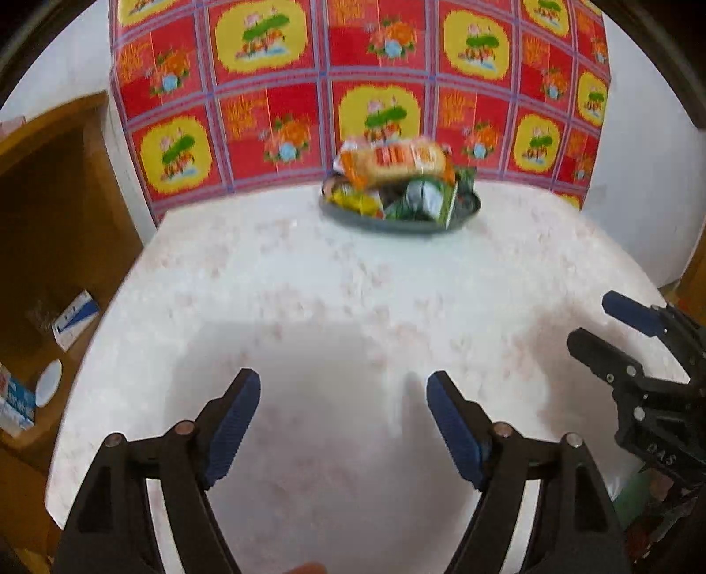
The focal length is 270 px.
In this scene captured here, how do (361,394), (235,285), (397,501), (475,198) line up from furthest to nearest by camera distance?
(475,198)
(235,285)
(361,394)
(397,501)

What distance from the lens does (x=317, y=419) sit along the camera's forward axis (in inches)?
4.87

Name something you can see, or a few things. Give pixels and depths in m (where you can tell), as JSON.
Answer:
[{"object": "brown wooden cabinet", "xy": [49, 199]}, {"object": "red cloth", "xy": [353, 66]}, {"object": "white table", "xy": [309, 309], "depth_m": 0.177}, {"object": "wall", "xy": [62, 58]}]

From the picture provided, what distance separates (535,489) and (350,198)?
0.251 m

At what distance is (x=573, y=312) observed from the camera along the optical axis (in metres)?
0.160

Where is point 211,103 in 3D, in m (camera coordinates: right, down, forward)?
(-0.172, -0.260, 0.254)

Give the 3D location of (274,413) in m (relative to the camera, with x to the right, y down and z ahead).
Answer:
(-0.034, 0.057, 0.126)

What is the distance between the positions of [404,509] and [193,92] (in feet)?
1.479

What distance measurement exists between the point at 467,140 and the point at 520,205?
132 mm

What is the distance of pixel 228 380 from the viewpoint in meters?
0.139

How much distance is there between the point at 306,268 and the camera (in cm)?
20.7

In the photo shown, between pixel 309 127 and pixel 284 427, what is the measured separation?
346 millimetres

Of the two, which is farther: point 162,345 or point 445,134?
point 445,134

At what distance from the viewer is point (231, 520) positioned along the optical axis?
85mm

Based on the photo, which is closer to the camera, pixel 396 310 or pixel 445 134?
pixel 396 310

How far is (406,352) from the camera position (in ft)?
0.490

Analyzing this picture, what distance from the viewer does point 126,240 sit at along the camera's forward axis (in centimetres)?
34.0

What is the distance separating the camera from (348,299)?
181 mm
